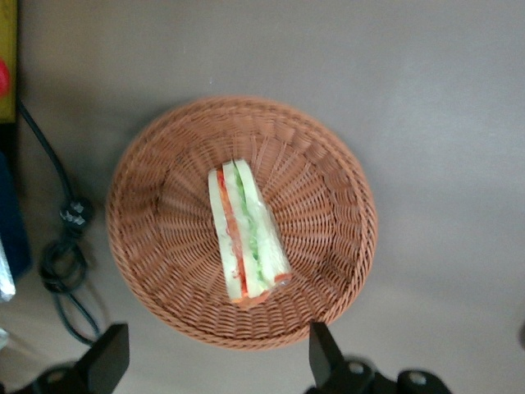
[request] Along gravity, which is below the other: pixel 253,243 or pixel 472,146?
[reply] Pixel 472,146
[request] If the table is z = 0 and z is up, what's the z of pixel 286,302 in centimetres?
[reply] 2.5 cm
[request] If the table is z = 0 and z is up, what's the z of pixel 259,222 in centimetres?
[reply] 8.9 cm
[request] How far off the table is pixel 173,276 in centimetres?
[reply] 3.3 cm
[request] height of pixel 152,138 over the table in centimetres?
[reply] 4.7 cm
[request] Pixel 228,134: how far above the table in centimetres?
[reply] 1.7 cm
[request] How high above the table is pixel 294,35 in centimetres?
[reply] 0.0 cm
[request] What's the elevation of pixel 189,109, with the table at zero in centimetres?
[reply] 4.3 cm
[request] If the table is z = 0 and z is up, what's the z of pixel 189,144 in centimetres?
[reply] 2.0 cm
